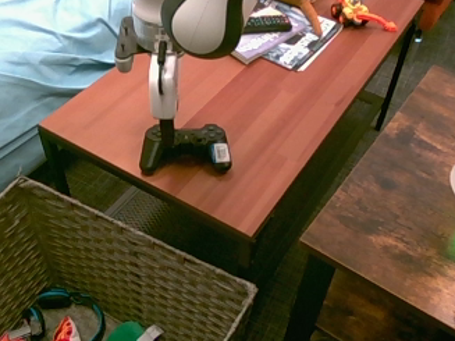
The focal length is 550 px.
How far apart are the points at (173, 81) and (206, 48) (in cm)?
12.0
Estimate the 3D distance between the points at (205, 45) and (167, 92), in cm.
13.6
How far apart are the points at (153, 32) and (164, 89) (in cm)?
7.9
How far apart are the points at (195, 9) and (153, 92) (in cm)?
17.2
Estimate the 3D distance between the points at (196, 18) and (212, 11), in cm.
2.0
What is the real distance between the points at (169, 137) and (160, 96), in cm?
12.7
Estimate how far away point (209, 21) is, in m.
0.622
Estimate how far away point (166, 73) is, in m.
0.746
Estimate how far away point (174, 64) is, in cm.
76.2
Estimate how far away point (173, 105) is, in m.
0.767
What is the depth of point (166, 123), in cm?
84.5
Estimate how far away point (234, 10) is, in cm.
61.8
